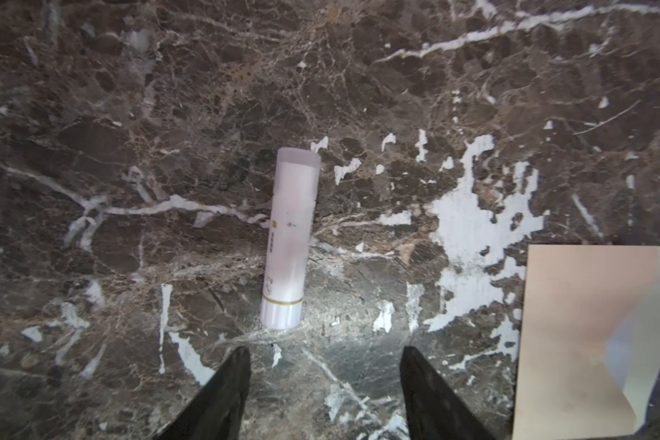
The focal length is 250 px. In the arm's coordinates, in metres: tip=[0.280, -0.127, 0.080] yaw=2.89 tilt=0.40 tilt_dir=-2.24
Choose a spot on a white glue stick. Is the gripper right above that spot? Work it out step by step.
White glue stick: at (290, 237)
Where the gripper would land: (306, 299)
Offset right in the picture ~ -0.009 m
Offset up in the picture ~ 0.037 m
Picture right, in the arm's axes = (cos(yaw), sin(yaw)) = (cos(2.89), sin(2.89)) = (-0.969, 0.249)
Picture up, in the arm's axes = (-sin(yaw), cos(yaw)) = (-0.249, -0.969)
Move = offset right * picture right + offset up * picture up = -0.009 * (-0.969, 0.249) + 0.037 * (-0.249, -0.969) = (0.000, -0.038) m
Target = tip + move = (0.280, -0.127) + (0.000, -0.038) = (0.280, -0.165) m
Distance to move = sqrt(0.000**2 + (-0.038)**2) = 0.038 m
Lined up (within 0.02 m)? 0.038 >= 0.02, so no
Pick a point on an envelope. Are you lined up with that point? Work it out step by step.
Envelope: at (576, 335)
Where the gripper would land: (306, 299)
Offset right in the picture ~ 0.236 m
Offset up in the picture ~ -0.055 m
Picture right, in the arm's axes = (cos(yaw), sin(yaw)) = (cos(2.89), sin(2.89)) = (-0.969, 0.249)
Picture up, in the arm's axes = (-sin(yaw), cos(yaw)) = (-0.249, -0.969)
Move = offset right * picture right + offset up * picture up = 0.236 * (-0.969, 0.249) + (-0.055) * (-0.249, -0.969) = (-0.215, 0.112) m
Target = tip + move = (0.280, -0.127) + (-0.215, 0.112) = (0.065, -0.015) m
Distance to move = sqrt((-0.215)**2 + 0.112**2) = 0.242 m
Lined up (within 0.02 m)? 0.242 >= 0.02, so no
